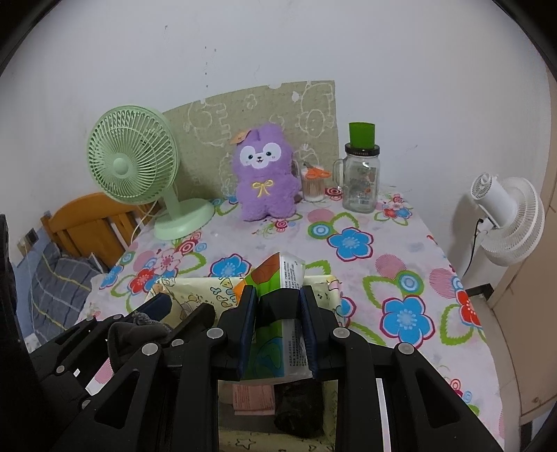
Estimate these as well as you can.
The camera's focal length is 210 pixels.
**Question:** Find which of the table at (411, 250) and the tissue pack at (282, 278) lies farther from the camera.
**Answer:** the table

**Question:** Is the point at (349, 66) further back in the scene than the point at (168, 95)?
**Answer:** no

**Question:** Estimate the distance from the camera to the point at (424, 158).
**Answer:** 46.7 centimetres

